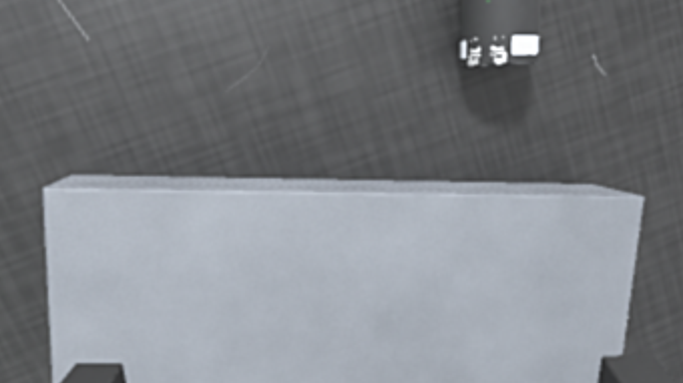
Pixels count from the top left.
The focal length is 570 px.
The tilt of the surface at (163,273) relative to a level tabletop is 0°.
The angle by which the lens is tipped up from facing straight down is 14°.
